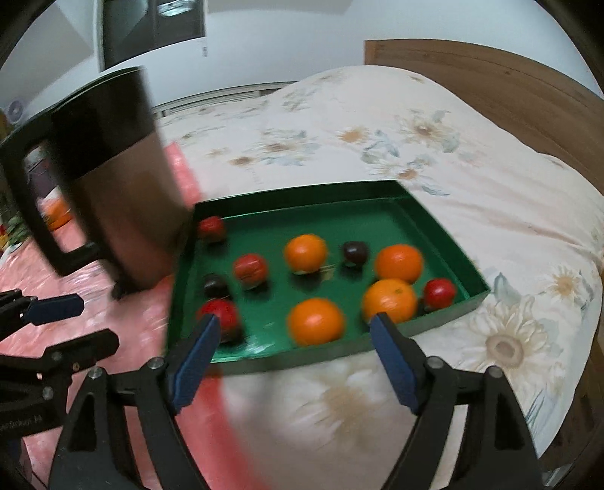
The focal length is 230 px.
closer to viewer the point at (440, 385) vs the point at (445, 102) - The point at (440, 385)
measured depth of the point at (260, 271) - 21 centimeters
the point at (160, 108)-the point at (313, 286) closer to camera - The point at (313, 286)
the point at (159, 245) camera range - 23 centimeters
